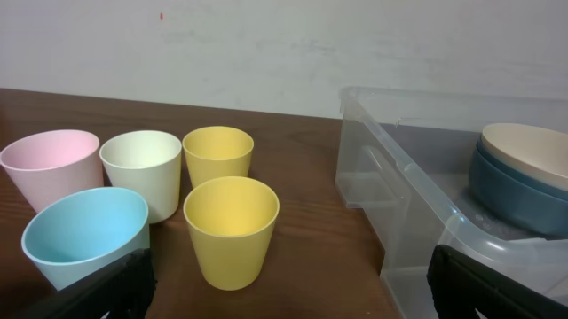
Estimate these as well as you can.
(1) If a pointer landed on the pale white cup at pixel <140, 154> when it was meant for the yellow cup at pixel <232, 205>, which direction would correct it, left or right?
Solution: right
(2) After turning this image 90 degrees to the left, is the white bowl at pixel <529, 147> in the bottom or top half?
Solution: top
